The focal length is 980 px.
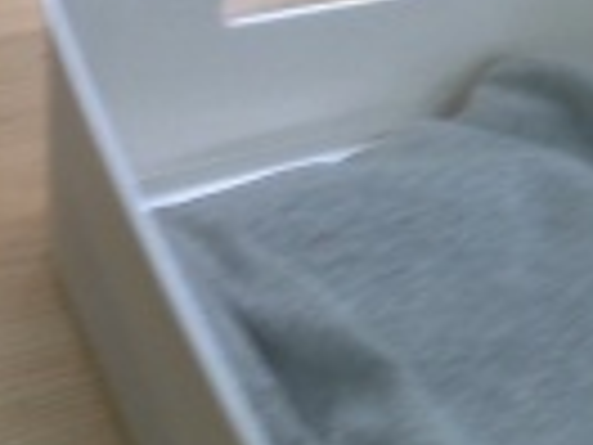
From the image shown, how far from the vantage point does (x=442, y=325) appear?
9.53 inches

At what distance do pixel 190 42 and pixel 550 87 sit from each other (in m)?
0.11

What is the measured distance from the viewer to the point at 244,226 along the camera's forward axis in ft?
0.85

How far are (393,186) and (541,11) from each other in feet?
0.32

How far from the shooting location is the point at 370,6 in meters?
0.30

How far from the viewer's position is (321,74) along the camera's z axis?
1.012 ft

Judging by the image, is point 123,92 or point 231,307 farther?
point 123,92

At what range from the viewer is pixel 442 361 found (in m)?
0.23

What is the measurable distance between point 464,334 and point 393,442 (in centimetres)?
4.0

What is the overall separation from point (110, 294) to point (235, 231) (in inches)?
2.09

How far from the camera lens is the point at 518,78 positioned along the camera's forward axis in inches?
12.66

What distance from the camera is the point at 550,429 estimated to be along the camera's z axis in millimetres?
223

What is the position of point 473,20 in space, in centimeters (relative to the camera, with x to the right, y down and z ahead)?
(5.4, -6.5, 32.5)

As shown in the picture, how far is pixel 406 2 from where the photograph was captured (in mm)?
306

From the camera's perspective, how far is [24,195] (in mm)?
287

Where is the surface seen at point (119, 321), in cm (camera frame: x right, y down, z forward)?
(-4.0, 2.2, 21.7)

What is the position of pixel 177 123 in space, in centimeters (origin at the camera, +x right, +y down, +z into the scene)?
(-3.6, -2.9, 28.7)

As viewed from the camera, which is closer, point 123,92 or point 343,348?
point 343,348

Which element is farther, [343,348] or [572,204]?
[572,204]

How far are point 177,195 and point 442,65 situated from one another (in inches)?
3.89

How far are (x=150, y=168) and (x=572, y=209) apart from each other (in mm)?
116
